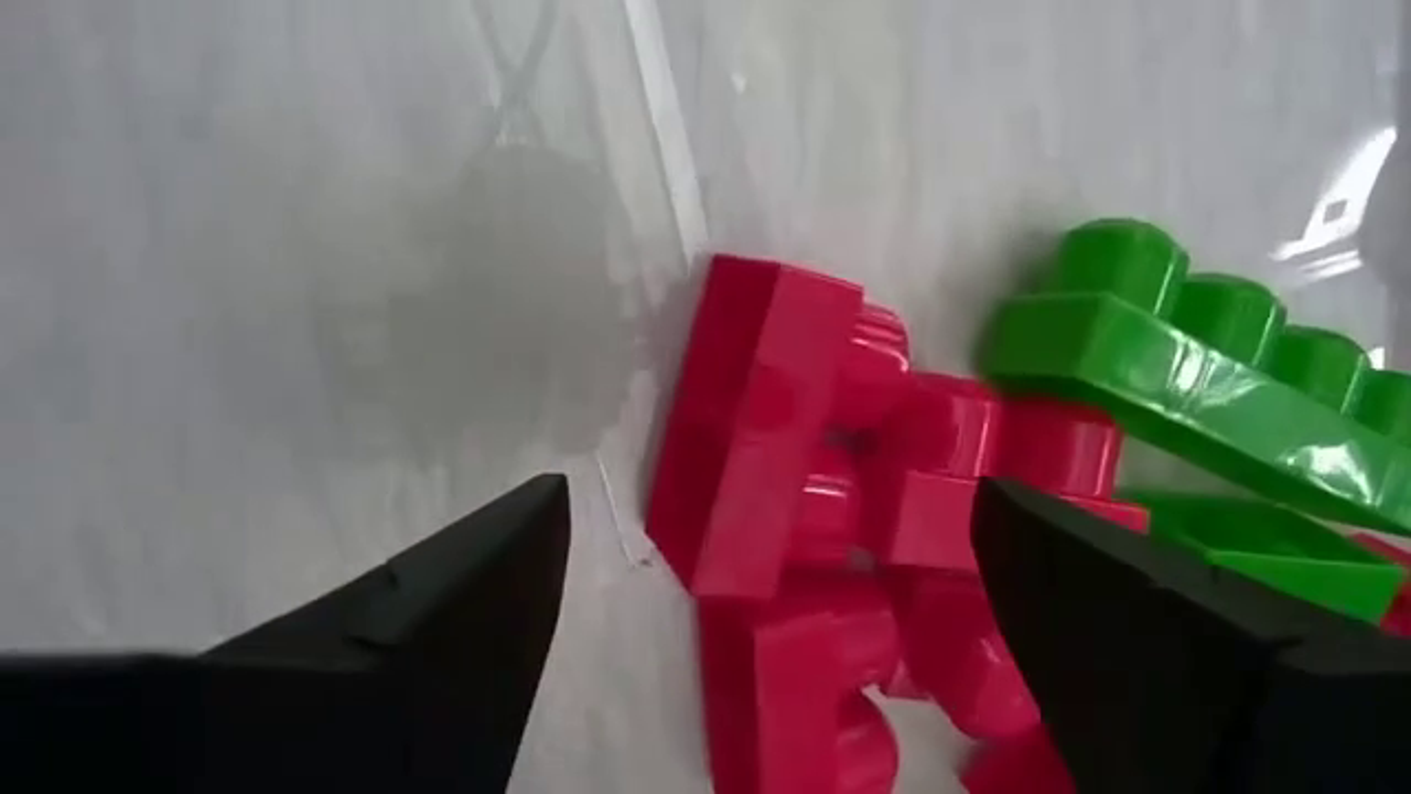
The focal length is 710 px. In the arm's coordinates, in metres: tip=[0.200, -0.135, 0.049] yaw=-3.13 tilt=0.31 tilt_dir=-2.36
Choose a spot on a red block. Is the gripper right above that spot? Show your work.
Red block: at (759, 431)
Spot straight below the gripper: (721, 465)
Gap right in the picture ≈ 0.008 m
Gap up in the picture ≈ 0.006 m
Picture right, in the arm's axes = (cos(yaw), sin(yaw)) = (cos(-3.13), sin(-3.13)) = (-1.000, -0.012)
Picture up, in the arm's axes = (-sin(yaw), cos(yaw)) = (0.012, -1.000)
Move = gap right × picture right + gap up × picture up = 0.008 × (-1.000, -0.012) + 0.006 × (0.012, -1.000) = (-0.008, -0.006) m
Target = tip + move = (0.200, -0.135) + (-0.008, -0.006) = (0.192, -0.141) m
Distance to move = √((-0.008)² + (-0.006)²) = 0.010 m
Lined up (within 0.02 m)? 0.010 < 0.02, so yes
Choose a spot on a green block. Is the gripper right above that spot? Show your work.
Green block: at (1182, 362)
Spot straight below the gripper: (721, 465)
Gap right in the picture ≈ 0.101 m
Gap up in the picture ≈ 0.019 m
Picture right, in the arm's axes = (cos(yaw), sin(yaw)) = (cos(-3.13), sin(-3.13)) = (-1.000, -0.012)
Picture up, in the arm's axes = (-sin(yaw), cos(yaw)) = (0.012, -1.000)
Move = gap right × picture right + gap up × picture up = 0.101 × (-1.000, -0.012) + 0.019 × (0.012, -1.000) = (-0.101, -0.020) m
Target = tip + move = (0.200, -0.135) + (-0.101, -0.020) = (0.099, -0.155) m
Distance to move = √((-0.101)² + (-0.020)²) = 0.103 m
Lined up (within 0.02 m)? 0.103 ≥ 0.02, so no
